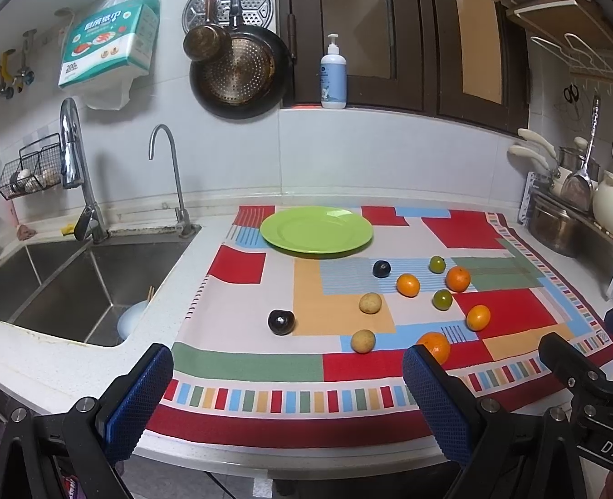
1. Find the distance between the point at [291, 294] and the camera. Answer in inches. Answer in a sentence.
Looking through the camera, the point at [291, 294] is about 15.0 in away.
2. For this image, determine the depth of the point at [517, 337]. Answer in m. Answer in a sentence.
Measured from the camera, the point at [517, 337] is 0.287 m away.
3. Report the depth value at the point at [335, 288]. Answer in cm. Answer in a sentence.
The distance from the camera to the point at [335, 288] is 39.4 cm.
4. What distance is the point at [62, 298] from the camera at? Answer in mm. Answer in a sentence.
The point at [62, 298] lies at roughly 460 mm from the camera.
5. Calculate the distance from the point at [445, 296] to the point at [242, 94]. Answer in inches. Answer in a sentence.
Going straight from the point at [445, 296] to the point at [242, 94] covers 20.8 in.
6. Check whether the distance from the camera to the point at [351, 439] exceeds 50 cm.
nope
